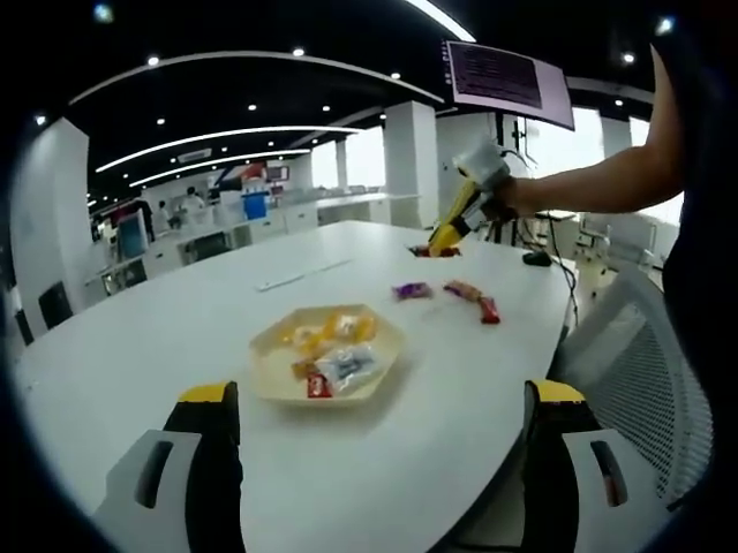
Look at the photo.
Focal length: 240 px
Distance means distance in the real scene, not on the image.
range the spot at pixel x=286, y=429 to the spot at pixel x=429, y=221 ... 4.678m.
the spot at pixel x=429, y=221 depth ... 4.581m.
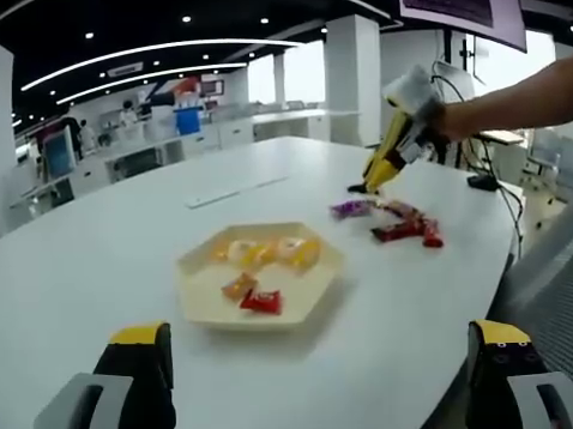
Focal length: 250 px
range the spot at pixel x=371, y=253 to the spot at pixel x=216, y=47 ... 6.703m.
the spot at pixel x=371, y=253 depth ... 0.356m.
